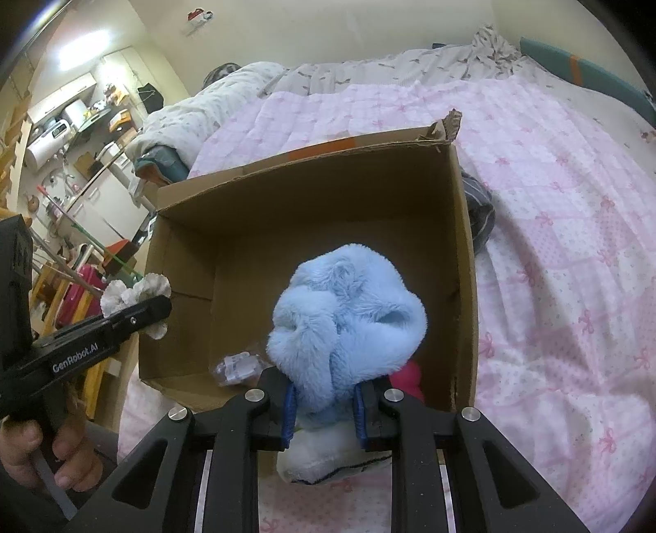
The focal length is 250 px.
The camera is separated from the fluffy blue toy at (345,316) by 9 centimetres.
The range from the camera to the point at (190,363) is 26 centimetres.
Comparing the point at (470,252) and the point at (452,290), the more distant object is the point at (452,290).
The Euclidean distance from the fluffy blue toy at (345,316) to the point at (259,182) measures 14 centimetres.
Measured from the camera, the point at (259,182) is 18 centimetres away.
